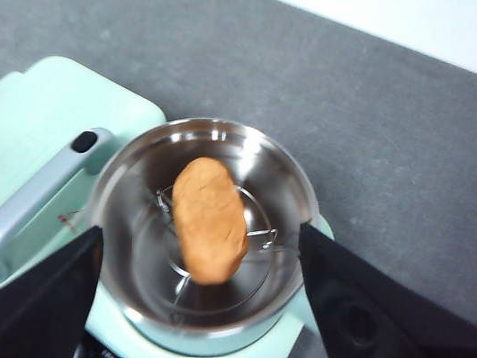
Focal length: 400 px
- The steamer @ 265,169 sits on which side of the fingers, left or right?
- right
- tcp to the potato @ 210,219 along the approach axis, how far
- around 13.0 centimeters
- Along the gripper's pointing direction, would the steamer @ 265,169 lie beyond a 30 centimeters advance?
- nope
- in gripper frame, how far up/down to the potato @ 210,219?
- down 7.5 centimeters
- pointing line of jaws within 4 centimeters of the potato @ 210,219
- nope
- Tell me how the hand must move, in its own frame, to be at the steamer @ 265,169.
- right 4.8 centimeters / down 5.5 centimeters / forward 16.4 centimeters
